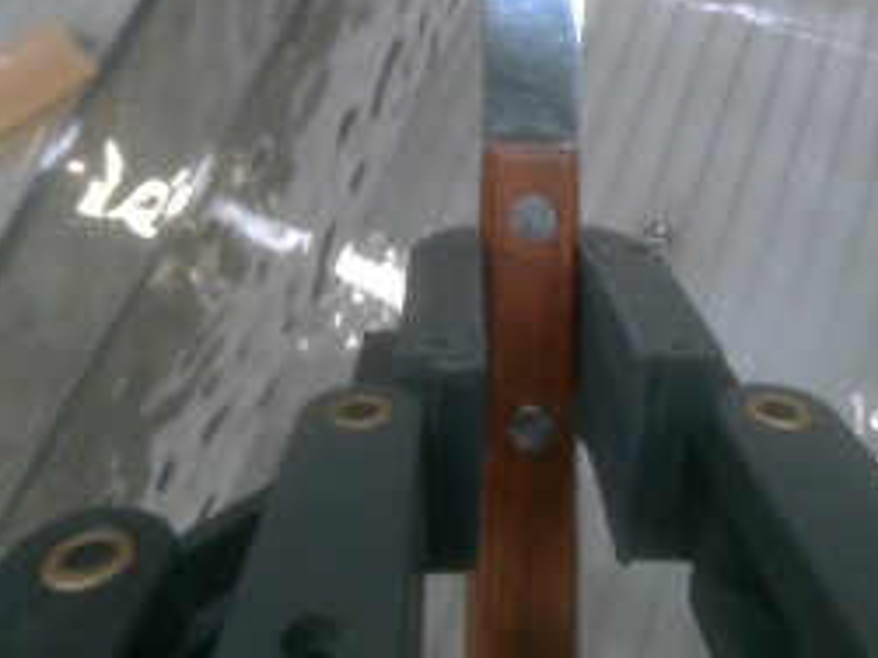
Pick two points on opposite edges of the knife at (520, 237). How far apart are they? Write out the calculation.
Physical span ≈ 1.0 cm
Opposite edges: (486, 237), (577, 238)
Span in pixels = √((577 − 486)² + (238 − 237)²) = 91 px
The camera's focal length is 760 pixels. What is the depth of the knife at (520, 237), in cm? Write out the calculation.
Depth = focal length × physical span ÷ span in pixels = 760 × 1.0 ÷ 91 = 8.4 cm
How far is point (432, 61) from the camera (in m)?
0.208
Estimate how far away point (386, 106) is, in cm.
18.8
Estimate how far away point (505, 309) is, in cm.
8.6
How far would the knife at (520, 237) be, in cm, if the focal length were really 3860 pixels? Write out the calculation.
Depth = focal length × physical span ÷ span in pixels = 3860 × 1.0 ÷ 91 = 42.4 cm
